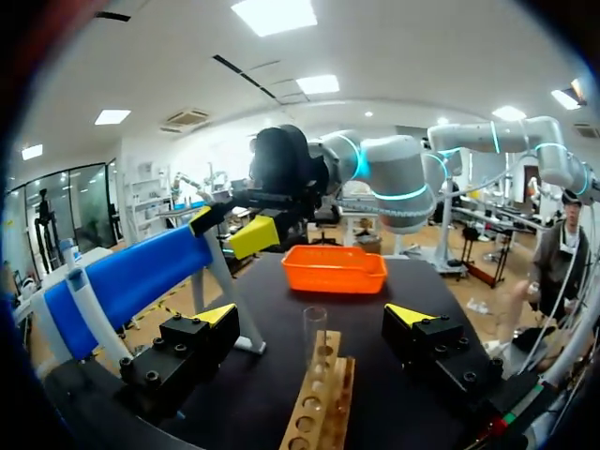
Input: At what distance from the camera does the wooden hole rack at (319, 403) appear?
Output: About 0.17 m.
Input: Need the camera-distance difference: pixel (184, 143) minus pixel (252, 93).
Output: About 1.62 m.
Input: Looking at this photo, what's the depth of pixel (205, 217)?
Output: About 0.21 m.
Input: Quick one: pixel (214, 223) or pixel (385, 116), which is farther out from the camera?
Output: Pixel (385, 116).
